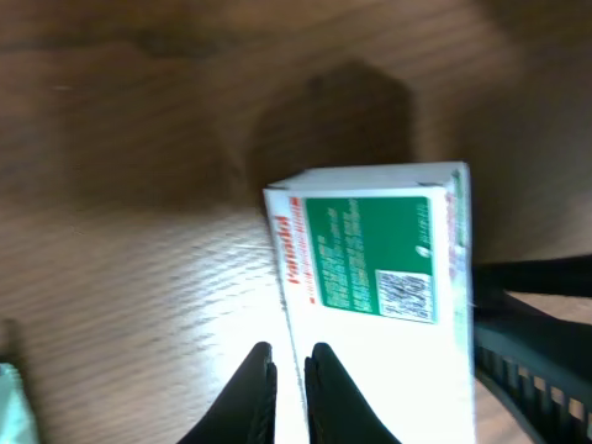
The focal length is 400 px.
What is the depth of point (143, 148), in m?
0.124
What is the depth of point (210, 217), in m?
0.133
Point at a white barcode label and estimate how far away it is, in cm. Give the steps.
Location: (403, 287)
Edge pixels: (378, 294), (433, 298)
Span in pixels = sqrt((433 - 378)**2 + (298 - 294)**2) = 55 px
Physical span ~ 1.4 cm
Depth = focal length * physical span / span in pixels = 400 * 1.4 / 55 = 10.2 cm
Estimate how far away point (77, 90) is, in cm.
11.6
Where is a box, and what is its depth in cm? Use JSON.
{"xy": [371, 232], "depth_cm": 10.2}
